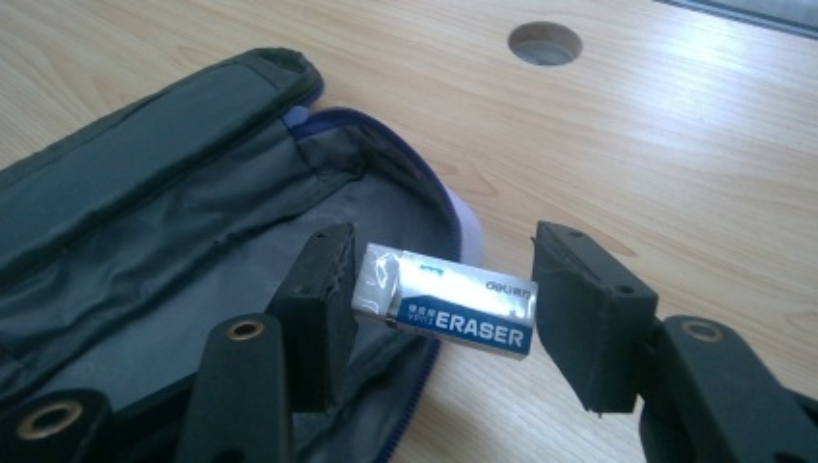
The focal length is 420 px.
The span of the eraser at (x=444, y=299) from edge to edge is 0.6 inches.
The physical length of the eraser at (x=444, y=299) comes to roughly 1.4 inches.
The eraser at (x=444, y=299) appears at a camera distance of 3.3 inches.
